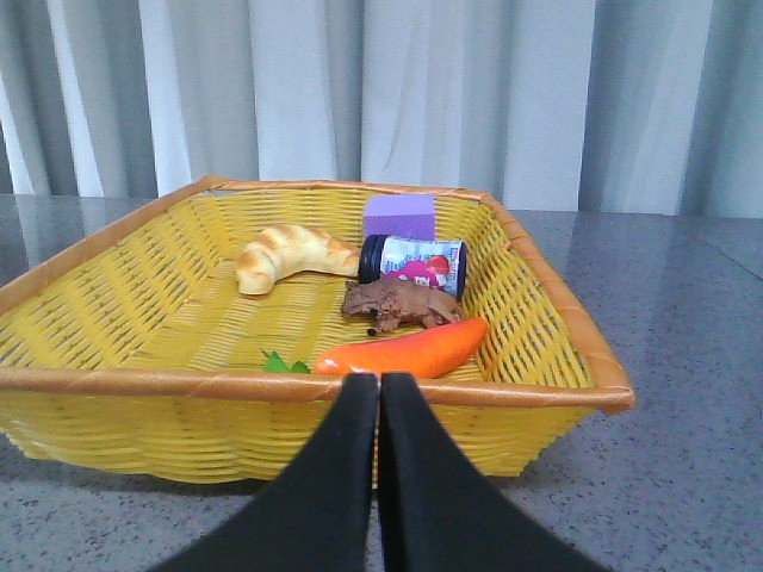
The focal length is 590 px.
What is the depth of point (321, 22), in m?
0.643
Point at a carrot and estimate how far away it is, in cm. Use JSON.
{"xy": [433, 352], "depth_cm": 32.5}
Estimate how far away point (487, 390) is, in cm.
21.3
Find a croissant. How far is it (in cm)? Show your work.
Position in the image: (284, 250)
Edges: (236, 266), (351, 243)
Span in the image = sqrt((351 - 236)**2 + (266 - 243)**2) = 117 px
Actual span ~ 10.0 cm
Depth = focal length * actual span / span in the image = 590 * 10.0 / 117 = 50.4 cm
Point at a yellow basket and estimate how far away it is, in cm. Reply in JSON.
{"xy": [134, 346], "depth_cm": 36.4}
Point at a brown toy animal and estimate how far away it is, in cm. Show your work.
Position in the image: (398, 300)
Edges: (342, 310), (451, 296)
Span in the image = sqrt((451 - 342)**2 + (310 - 296)**2) = 110 px
Actual span ~ 7.7 cm
Depth = focal length * actual span / span in the image = 590 * 7.7 / 110 = 41.3 cm
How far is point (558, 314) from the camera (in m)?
0.290
